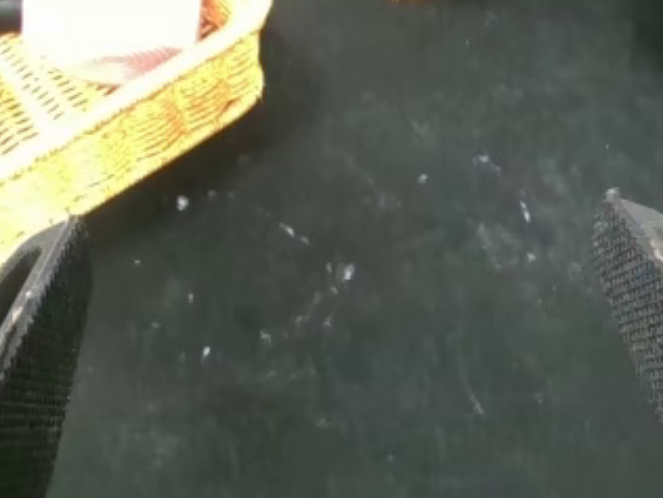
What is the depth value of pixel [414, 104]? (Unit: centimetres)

~38.1 cm.

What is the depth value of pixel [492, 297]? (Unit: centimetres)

~33.9 cm.

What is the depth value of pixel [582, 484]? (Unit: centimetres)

~30.8 cm.

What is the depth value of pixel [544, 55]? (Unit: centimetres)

~40.5 cm.

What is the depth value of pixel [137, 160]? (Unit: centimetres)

~32.8 cm.

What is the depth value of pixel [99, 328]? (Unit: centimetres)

~30.9 cm.

